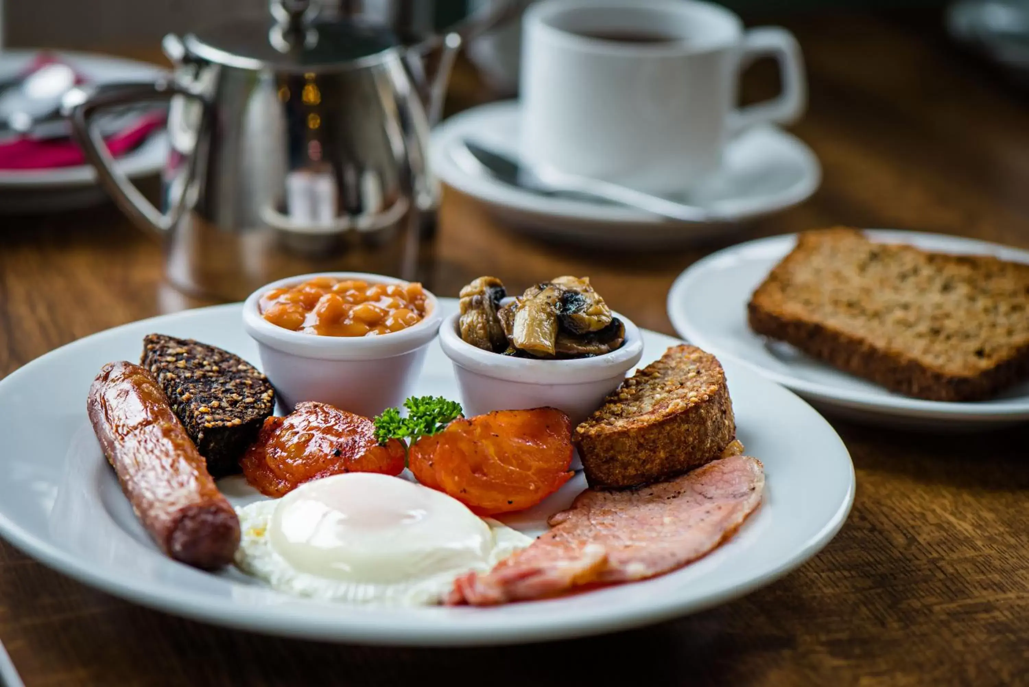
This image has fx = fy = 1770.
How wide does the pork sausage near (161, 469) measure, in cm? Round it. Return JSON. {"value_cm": 3}
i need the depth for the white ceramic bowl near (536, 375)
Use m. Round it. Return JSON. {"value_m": 0.63}
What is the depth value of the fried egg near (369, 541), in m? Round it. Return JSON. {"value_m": 0.56}
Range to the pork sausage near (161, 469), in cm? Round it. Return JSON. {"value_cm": 58}
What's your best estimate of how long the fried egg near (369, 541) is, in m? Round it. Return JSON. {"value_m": 0.09}
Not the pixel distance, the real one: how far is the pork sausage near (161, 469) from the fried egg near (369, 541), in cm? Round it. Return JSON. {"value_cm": 7}
